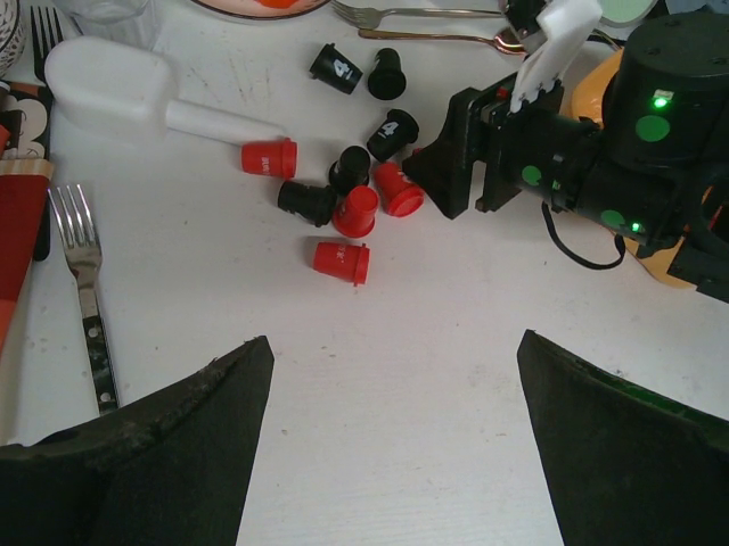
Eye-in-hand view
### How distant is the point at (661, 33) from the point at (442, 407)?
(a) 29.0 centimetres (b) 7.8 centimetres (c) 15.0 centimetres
(a)

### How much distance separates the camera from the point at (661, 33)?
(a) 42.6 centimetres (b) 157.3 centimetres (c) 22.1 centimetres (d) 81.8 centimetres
(c)

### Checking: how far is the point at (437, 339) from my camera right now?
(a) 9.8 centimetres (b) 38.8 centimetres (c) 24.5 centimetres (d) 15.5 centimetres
(b)

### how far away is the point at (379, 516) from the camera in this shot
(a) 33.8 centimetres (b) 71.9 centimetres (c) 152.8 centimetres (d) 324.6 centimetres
(a)

